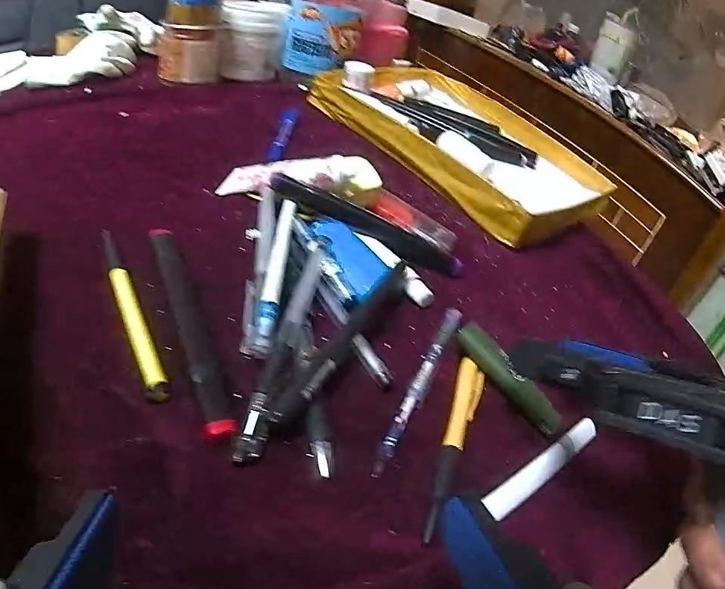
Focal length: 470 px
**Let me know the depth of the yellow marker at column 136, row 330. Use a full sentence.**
Looking through the camera, the yellow marker at column 136, row 330 is about 21.0 cm away.

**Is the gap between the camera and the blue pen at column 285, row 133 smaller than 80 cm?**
Yes.

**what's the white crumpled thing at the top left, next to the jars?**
It looks like a white fabric glove.

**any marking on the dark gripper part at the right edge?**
pale lettering

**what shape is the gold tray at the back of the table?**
It's a shallow rectangle with raised sides.

